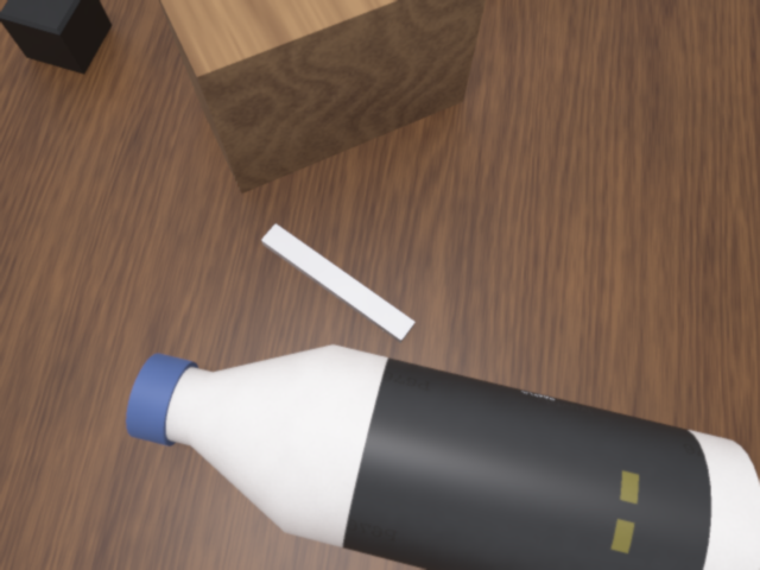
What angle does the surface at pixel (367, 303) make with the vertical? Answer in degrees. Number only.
90
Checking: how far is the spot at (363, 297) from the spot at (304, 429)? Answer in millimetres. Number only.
87
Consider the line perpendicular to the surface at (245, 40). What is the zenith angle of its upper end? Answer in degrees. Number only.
0
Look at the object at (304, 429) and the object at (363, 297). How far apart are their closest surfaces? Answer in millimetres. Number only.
23
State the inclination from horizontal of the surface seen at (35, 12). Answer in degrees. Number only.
0
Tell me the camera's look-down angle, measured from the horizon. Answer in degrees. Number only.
70
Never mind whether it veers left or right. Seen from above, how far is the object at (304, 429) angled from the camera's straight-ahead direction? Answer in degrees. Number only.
79
